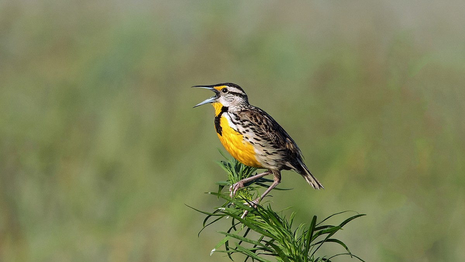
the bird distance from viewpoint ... 866 mm
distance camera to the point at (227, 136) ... 864 mm
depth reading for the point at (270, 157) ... 855 mm
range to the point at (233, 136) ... 859 mm
